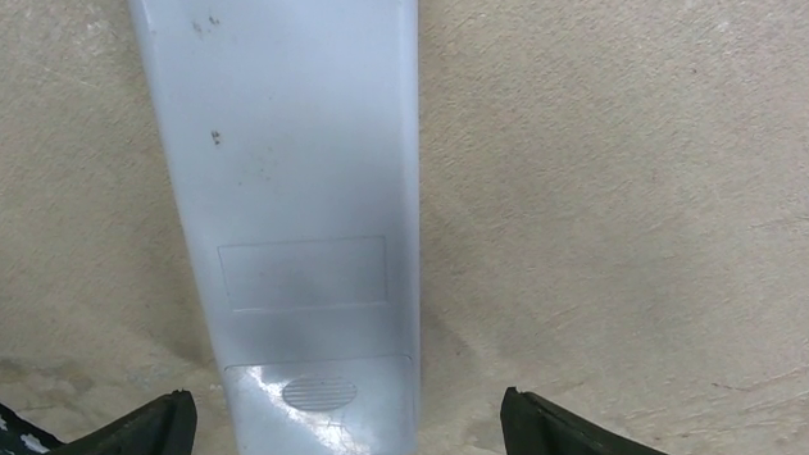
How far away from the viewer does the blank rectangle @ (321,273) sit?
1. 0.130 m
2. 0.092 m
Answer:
1. 0.130 m
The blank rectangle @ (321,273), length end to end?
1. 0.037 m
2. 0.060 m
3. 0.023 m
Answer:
1. 0.037 m
